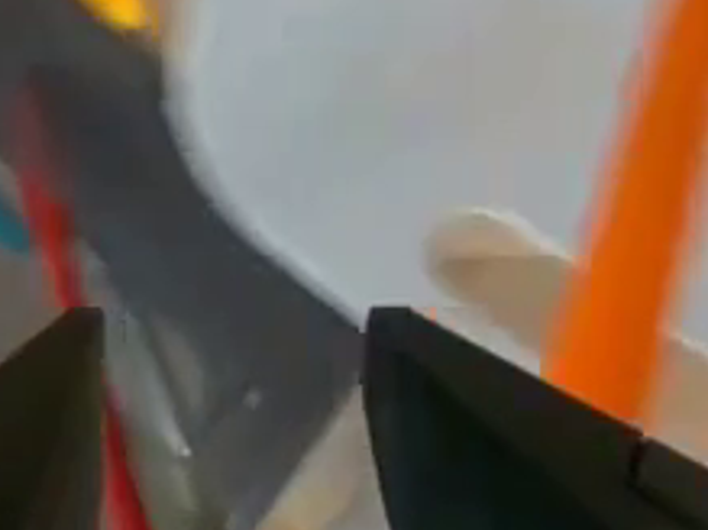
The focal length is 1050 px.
[INFO] true distance the spot at [30, 82] to the spot at [619, 69]: 6.3 inches
[INFO] the spot at [680, 518] depth from viewpoint: 2.7 inches
[INFO] farther one between the spot at [699, 489] and the spot at [282, 247]: the spot at [282, 247]
